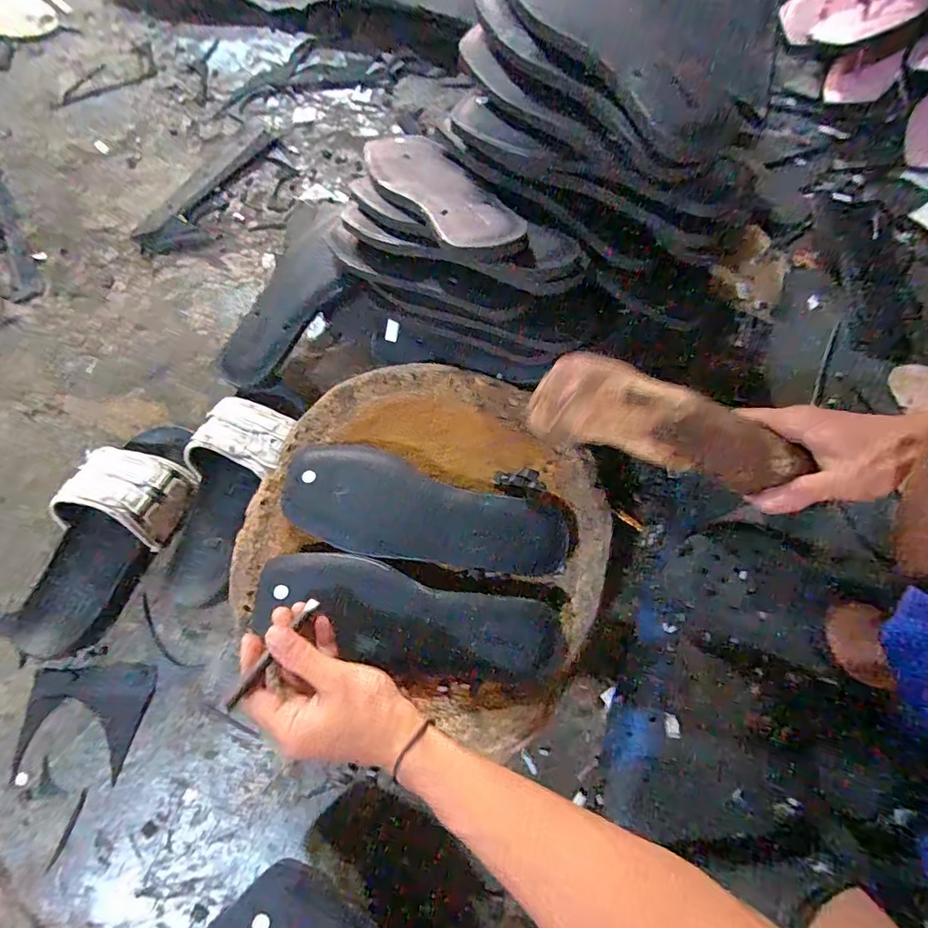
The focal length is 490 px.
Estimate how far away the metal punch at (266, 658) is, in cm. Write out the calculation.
Opposite edges: (319, 603), (225, 711)
Actual size ≈ 10.8 cm
Apparent size = √((319 - 225)² + (711 - 603)²) = 143 px
Distance from the camera = focal length · actual size / apparent size = 490 · 10.8 / 143 = 37.0 cm
